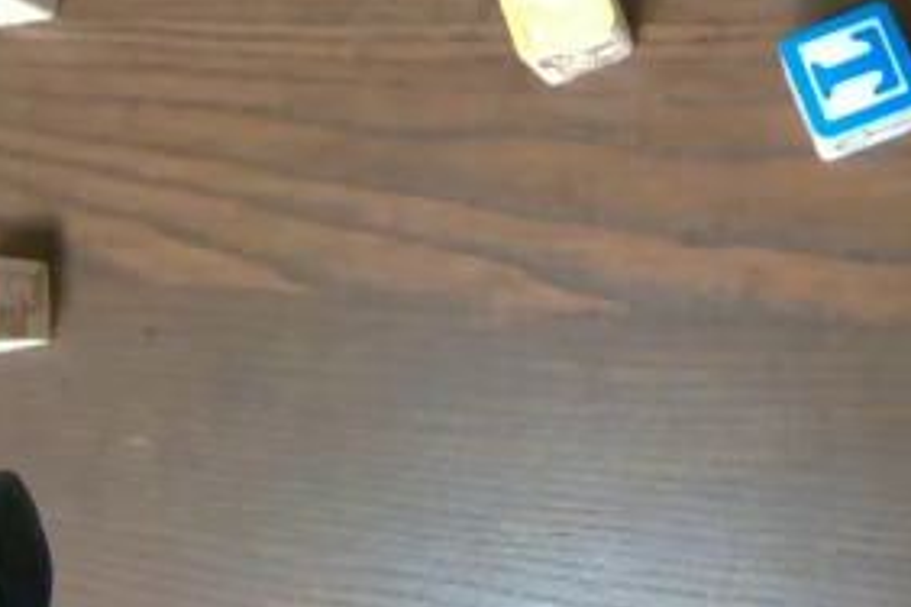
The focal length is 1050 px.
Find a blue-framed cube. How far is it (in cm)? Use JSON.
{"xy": [857, 82], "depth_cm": 27.3}
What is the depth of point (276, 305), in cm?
34.0
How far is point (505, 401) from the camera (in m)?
0.31
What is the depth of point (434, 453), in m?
0.32
